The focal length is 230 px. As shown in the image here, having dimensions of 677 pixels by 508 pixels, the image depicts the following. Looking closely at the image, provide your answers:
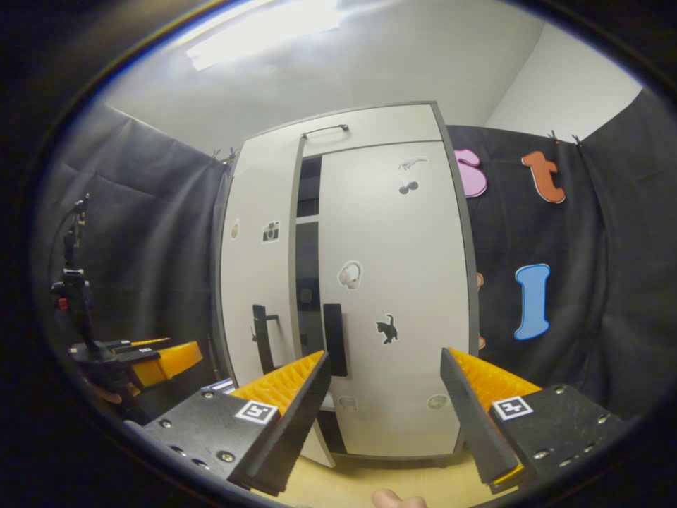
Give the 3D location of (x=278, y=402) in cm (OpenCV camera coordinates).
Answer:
(-3.3, 7.9, 8.5)

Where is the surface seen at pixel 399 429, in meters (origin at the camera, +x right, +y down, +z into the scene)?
(0.100, 0.408, 0.322)

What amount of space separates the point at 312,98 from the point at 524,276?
6.364 feet

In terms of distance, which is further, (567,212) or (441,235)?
(567,212)

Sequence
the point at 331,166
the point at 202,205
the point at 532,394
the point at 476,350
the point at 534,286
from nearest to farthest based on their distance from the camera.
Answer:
the point at 532,394 → the point at 476,350 → the point at 331,166 → the point at 534,286 → the point at 202,205

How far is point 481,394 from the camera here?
0.238ft

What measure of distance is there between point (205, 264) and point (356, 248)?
695 mm

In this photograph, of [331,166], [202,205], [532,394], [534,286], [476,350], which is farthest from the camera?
[202,205]

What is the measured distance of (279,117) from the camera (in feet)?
5.31

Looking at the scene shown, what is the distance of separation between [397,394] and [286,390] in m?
0.35

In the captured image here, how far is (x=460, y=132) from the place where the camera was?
722 millimetres

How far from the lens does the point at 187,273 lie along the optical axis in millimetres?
717

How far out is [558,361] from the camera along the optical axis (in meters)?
0.51

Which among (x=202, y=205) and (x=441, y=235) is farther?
(x=202, y=205)

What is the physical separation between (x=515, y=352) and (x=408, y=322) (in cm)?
68.6

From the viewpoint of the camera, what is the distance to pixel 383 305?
37.1 centimetres

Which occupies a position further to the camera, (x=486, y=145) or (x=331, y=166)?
(x=486, y=145)

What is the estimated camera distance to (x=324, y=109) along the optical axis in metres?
1.55

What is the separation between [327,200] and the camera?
441 mm

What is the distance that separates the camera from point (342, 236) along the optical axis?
41.6 centimetres

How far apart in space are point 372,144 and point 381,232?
0.23 metres

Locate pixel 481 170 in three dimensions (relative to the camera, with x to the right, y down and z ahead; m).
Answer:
(0.525, -0.373, 0.685)

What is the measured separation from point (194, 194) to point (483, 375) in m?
1.00
